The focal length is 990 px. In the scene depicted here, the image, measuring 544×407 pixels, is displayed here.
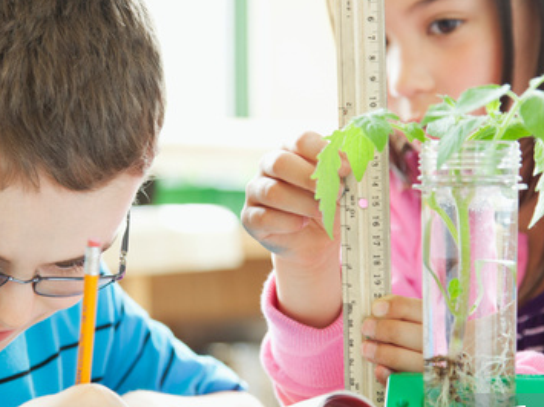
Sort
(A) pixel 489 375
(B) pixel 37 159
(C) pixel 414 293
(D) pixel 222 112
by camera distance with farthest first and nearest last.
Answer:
(D) pixel 222 112
(C) pixel 414 293
(B) pixel 37 159
(A) pixel 489 375

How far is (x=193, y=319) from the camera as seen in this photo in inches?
128

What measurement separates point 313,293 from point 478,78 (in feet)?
1.50

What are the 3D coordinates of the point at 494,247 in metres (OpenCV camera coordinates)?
(0.15, 0.03, 0.69)

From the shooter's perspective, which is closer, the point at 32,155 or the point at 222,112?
the point at 32,155

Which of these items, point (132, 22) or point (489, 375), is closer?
point (489, 375)

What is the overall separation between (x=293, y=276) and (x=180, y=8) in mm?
3443

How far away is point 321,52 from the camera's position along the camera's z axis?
440cm

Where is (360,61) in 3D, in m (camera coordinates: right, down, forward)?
(0.07, -0.11, 0.80)

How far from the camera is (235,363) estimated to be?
3584 mm

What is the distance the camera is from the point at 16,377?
1.04m

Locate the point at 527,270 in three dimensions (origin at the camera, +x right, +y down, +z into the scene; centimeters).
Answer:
(32, 8, 127)

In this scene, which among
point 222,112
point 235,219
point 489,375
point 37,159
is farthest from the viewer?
point 222,112

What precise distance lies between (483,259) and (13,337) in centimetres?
46

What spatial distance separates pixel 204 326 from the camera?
3.50 m

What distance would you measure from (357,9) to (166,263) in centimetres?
211

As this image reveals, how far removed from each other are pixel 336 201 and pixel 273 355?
1.24 feet

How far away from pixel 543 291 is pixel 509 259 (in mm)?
594

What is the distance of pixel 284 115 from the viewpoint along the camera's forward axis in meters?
4.54

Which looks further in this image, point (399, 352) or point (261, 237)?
point (261, 237)

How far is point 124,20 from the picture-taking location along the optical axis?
2.89ft

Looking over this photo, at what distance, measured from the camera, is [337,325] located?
3.29ft

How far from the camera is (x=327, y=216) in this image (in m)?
0.72
